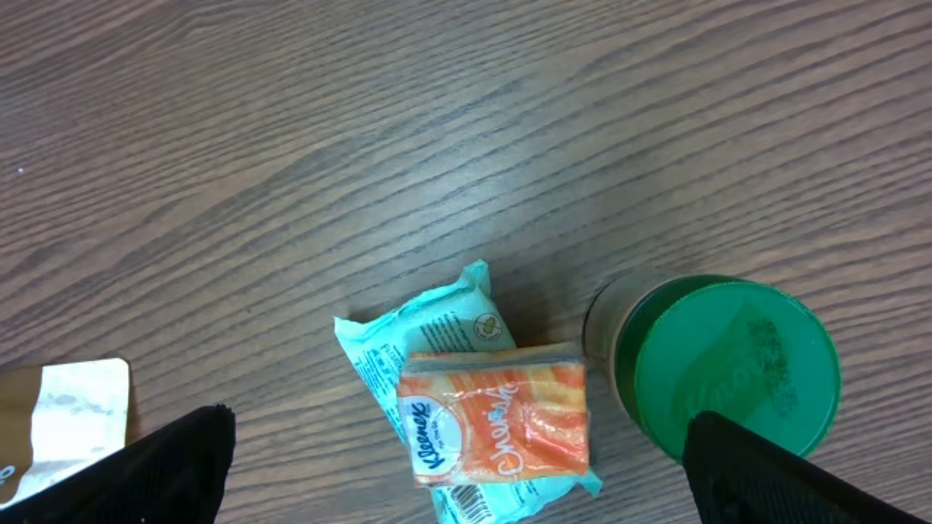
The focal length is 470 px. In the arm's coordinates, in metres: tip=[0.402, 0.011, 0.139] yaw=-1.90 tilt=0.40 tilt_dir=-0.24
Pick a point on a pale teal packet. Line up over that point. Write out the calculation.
Pale teal packet: pixel (447, 320)
Spot straight below the gripper: (471, 332)
Error right in the picture: about -0.010 m
Error up in the picture: about 0.005 m
Picture right, in the arm's axes = (cos(yaw), sin(yaw)) = (cos(-1.90), sin(-1.90)) = (-0.323, -0.946)
Picture up, in the arm's axes = (-sin(yaw), cos(yaw)) = (0.946, -0.323)
Move = error right * picture right + error up * picture up = -0.010 * (-0.323, -0.946) + 0.005 * (0.946, -0.323) = (0.008, 0.008) m
New position = tip + move = (0.402, 0.011) + (0.008, 0.008) = (0.410, 0.019) m
Length of the move = sqrt(0.008^2 + 0.008^2) = 0.011 m
Lined up before moving (within 0.02 m)? 0.011 < 0.02, so yes
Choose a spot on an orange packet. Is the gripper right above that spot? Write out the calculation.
Orange packet: pixel (490, 405)
Spot straight below the gripper: (471, 332)
Error right in the picture: about 0.008 m
Error up in the picture: about -0.026 m
Picture right, in the arm's axes = (cos(yaw), sin(yaw)) = (cos(-1.90), sin(-1.90)) = (-0.323, -0.946)
Picture up, in the arm's axes = (-sin(yaw), cos(yaw)) = (0.946, -0.323)
Move = error right * picture right + error up * picture up = 0.008 * (-0.323, -0.946) + (-0.026) * (0.946, -0.323) = (-0.027, 0.001) m
New position = tip + move = (0.402, 0.011) + (-0.027, 0.001) = (0.375, 0.012) m
Length of the move = sqrt((-0.027)^2 + 0.001^2) = 0.027 m
Lined up (within 0.02 m)? 0.027 >= 0.02, so no
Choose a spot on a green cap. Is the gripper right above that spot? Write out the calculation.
Green cap: pixel (736, 357)
Spot straight below the gripper: (471, 332)
Error right in the picture: about 0.087 m
Error up in the picture: about 0.002 m
Picture right, in the arm's axes = (cos(yaw), sin(yaw)) = (cos(-1.90), sin(-1.90)) = (-0.323, -0.946)
Picture up, in the arm's axes = (-sin(yaw), cos(yaw)) = (0.946, -0.323)
Move = error right * picture right + error up * picture up = 0.087 * (-0.323, -0.946) + 0.002 * (0.946, -0.323) = (-0.026, -0.083) m
New position = tip + move = (0.402, 0.011) + (-0.026, -0.083) = (0.376, -0.072) m
Length of the move = sqrt((-0.026)^2 + (-0.083)^2) = 0.087 m
Lined up (within 0.02 m)? 0.087 >= 0.02, so no
